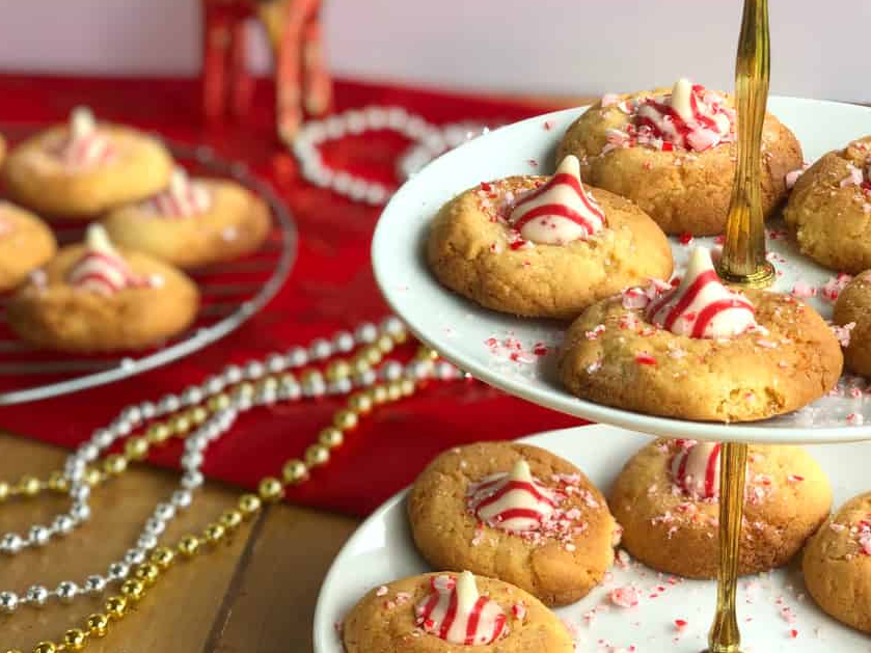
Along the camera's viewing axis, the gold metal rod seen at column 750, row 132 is 63 cm out.
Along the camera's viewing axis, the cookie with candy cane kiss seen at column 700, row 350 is 62 cm out.
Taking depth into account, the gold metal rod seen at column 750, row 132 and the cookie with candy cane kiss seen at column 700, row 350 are 5 cm apart.
